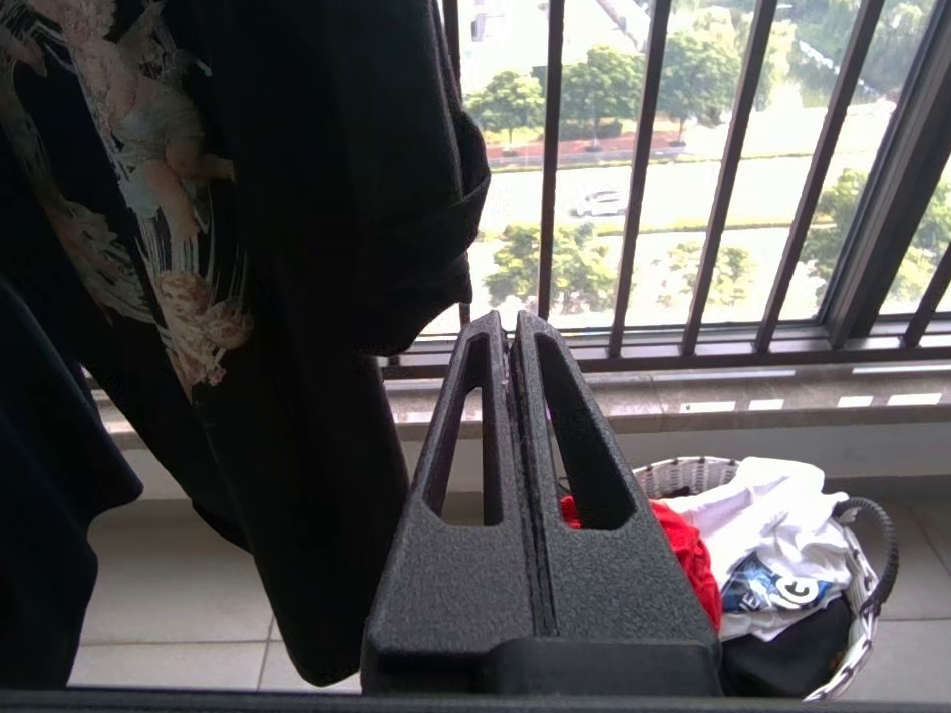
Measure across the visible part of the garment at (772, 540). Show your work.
True size ≈ 21.2 cm
Endpoints: (742, 463), (803, 617)
Size in the image = √((803 − 742)² + (617 − 463)²) = 166 px
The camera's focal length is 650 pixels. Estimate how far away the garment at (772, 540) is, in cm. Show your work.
Depth = focal length × true size ÷ size in the image = 650 × 21.2 ÷ 166 = 83.0 cm
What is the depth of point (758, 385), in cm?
113.0
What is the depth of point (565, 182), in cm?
95.5
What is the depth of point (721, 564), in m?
0.808
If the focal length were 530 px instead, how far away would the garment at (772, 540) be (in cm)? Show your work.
Depth = focal length × true size ÷ size in the image = 530 × 21.2 ÷ 166 = 67.7 cm
